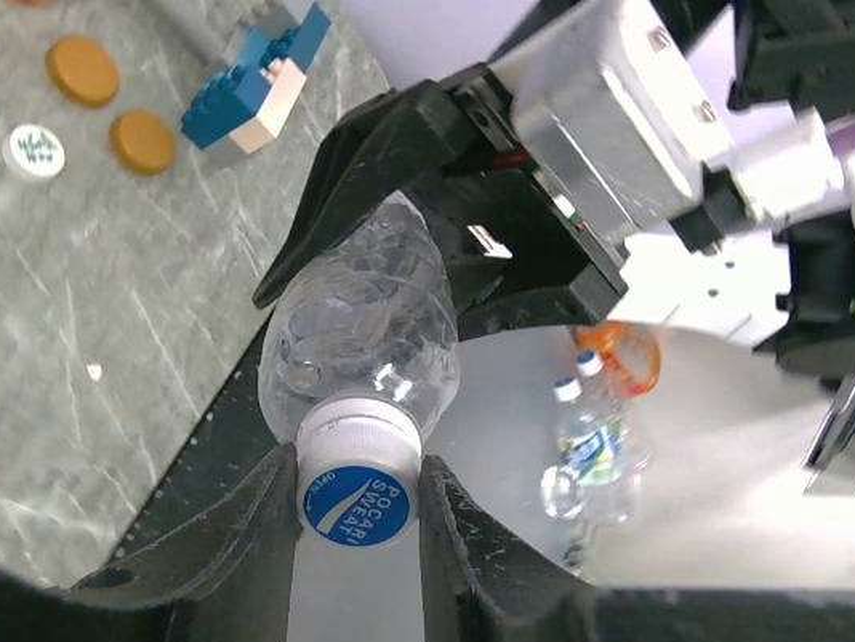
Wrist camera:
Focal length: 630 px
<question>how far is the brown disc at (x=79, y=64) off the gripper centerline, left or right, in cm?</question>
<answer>left 18.5 cm</answer>
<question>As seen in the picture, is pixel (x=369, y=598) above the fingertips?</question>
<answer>no</answer>
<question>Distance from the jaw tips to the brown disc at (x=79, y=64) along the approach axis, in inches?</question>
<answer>around 12.0 in</answer>
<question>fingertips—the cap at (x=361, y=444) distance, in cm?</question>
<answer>around 1.5 cm</answer>
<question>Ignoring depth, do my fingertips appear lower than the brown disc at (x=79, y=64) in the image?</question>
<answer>yes</answer>
